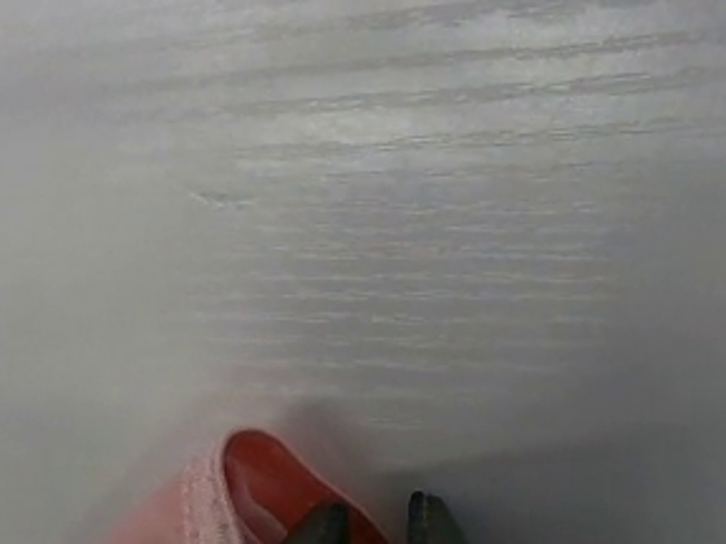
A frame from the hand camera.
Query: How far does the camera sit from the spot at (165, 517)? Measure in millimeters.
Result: 162 mm
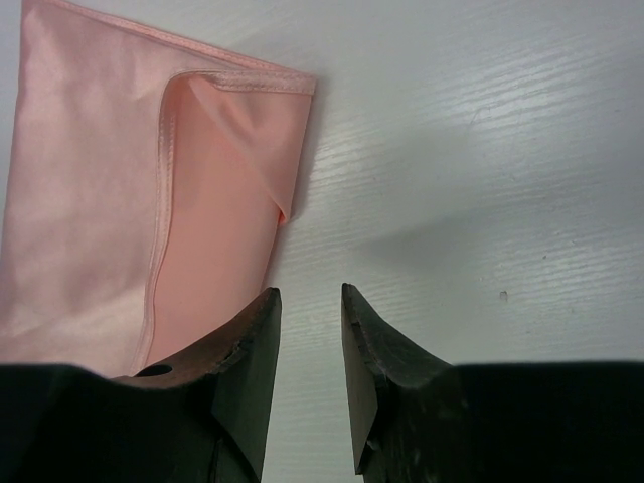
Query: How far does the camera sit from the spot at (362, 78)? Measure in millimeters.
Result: 183 mm
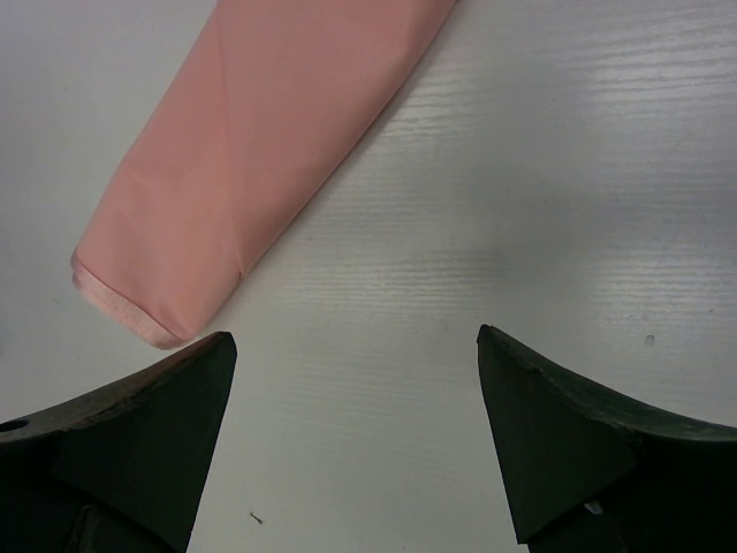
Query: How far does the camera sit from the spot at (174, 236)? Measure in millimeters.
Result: 226 mm
